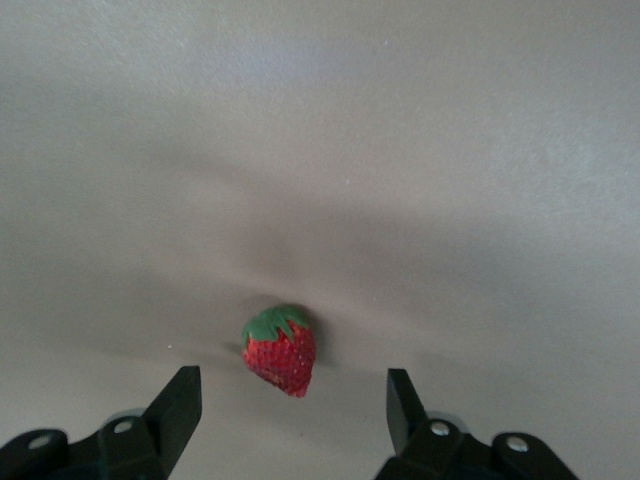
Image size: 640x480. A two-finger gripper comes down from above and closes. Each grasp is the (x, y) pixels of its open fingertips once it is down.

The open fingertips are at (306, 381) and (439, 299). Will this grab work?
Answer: No

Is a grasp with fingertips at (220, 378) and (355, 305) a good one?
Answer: Yes

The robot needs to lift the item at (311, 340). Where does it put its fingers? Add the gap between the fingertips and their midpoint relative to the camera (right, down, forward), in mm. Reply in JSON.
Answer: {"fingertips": [[220, 333], [338, 352]], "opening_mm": 55, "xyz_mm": [-19, 47, 177]}

